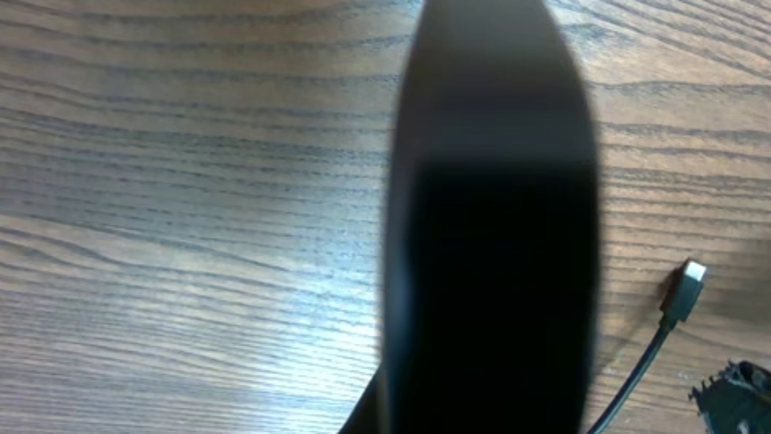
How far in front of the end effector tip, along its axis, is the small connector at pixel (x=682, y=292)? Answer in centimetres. about 12.0 cm
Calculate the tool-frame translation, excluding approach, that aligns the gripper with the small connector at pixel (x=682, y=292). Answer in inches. 4.3 in right, 3.3 in down
